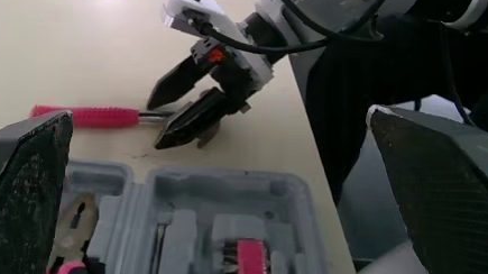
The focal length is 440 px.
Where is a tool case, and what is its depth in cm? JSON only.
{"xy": [211, 208], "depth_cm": 30.4}
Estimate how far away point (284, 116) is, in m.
0.414
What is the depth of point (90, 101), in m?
0.433
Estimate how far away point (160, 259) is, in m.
0.261
